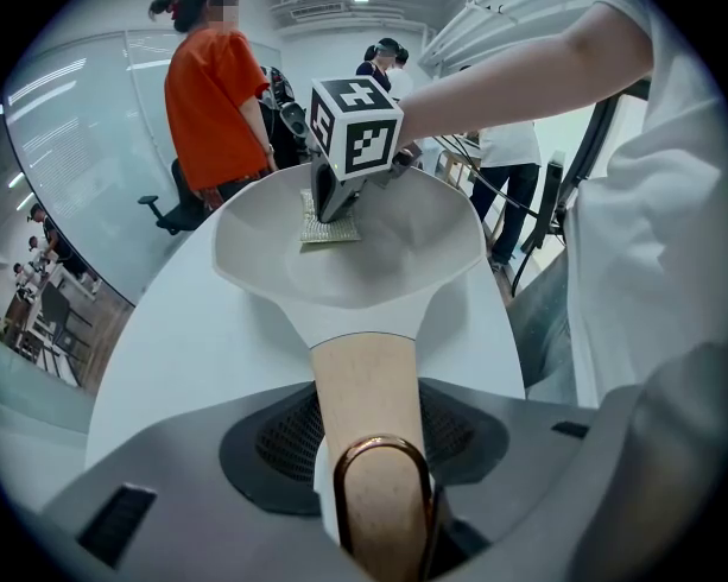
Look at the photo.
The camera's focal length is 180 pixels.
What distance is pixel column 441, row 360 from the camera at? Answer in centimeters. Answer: 17.3 centimeters.
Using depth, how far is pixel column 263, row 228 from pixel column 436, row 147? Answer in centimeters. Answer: 129.7 centimeters.
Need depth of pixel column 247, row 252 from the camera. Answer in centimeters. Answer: 19.2 centimeters.
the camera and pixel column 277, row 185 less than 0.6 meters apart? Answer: Yes.
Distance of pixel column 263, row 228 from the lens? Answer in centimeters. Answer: 23.4 centimeters.
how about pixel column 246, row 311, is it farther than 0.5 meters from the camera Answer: No.
